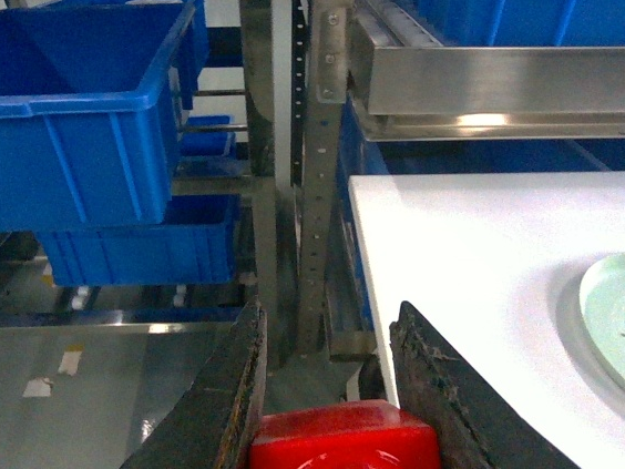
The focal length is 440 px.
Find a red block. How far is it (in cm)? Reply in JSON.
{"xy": [346, 439], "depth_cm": 7.3}
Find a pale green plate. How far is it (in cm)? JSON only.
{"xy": [613, 319], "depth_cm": 41.3}
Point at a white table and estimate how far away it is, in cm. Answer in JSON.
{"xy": [480, 258], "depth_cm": 47.6}
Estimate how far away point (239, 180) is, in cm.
67.3
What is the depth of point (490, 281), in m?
0.454
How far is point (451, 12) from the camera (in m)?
0.441
